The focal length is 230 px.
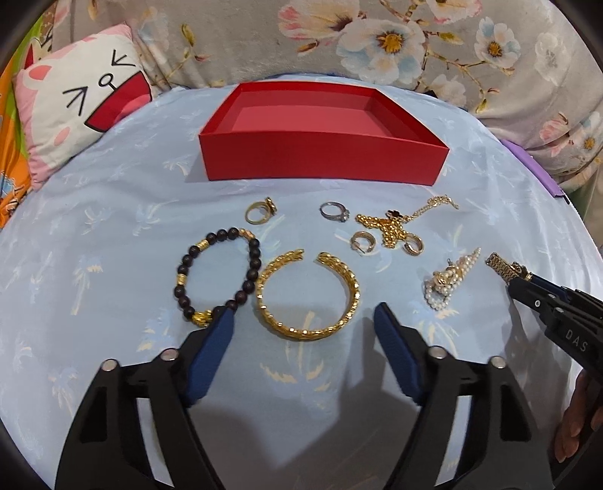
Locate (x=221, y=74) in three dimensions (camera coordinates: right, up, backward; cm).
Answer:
(-20.0, 42.6, -43.8)

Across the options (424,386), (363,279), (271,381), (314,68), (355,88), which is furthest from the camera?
(314,68)

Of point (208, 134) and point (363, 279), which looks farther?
point (208, 134)

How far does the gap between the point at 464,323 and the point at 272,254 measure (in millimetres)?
142

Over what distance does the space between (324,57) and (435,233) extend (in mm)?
505

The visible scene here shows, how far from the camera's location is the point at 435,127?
13.72 inches

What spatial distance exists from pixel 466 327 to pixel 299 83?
15.89 inches

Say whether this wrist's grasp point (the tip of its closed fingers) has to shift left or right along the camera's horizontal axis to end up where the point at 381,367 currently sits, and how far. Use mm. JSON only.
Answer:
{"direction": "right", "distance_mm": 43}

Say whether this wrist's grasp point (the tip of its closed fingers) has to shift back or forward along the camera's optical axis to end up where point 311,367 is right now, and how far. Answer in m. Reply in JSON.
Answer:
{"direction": "back", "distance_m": 0.023}

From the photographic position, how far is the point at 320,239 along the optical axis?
0.163 m

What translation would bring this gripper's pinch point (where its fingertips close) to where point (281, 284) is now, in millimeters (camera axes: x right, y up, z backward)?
(-12, 11, -8)

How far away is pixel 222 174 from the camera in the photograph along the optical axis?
19.7 centimetres

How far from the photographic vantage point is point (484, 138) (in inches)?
15.27

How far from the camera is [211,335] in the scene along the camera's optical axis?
0.278 feet

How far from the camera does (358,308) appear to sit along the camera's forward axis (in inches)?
5.14

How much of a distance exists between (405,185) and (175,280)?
0.225 meters

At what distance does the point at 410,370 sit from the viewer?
2.62 inches

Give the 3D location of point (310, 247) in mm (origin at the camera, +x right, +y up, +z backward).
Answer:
(6, -2, -158)

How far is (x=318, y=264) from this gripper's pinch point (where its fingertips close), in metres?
0.031

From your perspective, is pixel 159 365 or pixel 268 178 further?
pixel 268 178

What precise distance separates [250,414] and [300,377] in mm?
32

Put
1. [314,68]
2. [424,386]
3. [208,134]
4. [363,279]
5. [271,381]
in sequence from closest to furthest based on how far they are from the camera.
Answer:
[424,386] → [271,381] → [363,279] → [208,134] → [314,68]

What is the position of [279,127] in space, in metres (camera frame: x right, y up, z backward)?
(-0.030, 0.158, -0.285)

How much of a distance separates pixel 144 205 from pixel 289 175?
0.140m

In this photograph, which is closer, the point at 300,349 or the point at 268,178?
the point at 300,349

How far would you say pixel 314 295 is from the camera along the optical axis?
0.135m

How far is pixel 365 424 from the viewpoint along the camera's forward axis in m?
0.087
